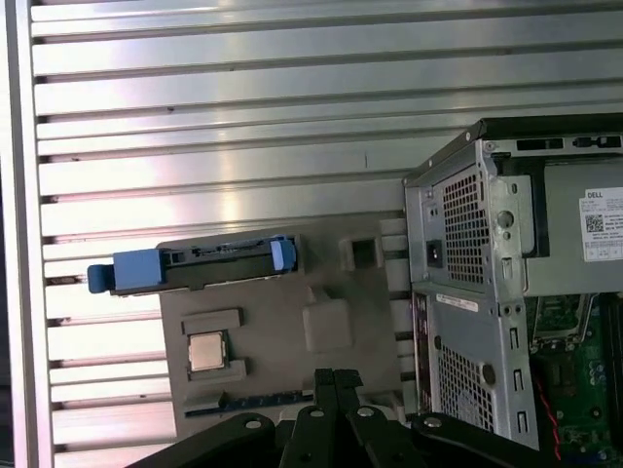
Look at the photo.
<question>With the camera turning leftward, would whatever is at the centre of the current view leave the shot earlier or later than the disk?
a. earlier
b. later</question>
<answer>a</answer>
<question>Starting at the camera, which would the arm touch after the shorter straight move, the disk or the small square chip near [206, 352]?
a. the disk
b. the small square chip</question>
<answer>a</answer>
<question>To shove the disk toward the middle of the image, which side of it do you press on, right or left?
a. left
b. right</question>
<answer>a</answer>
<question>If the gripper traveled in a straight line from the camera to each object, which trip would be longer, the disk or the small square chip near [206, 352]?
a. the small square chip
b. the disk</question>
<answer>a</answer>
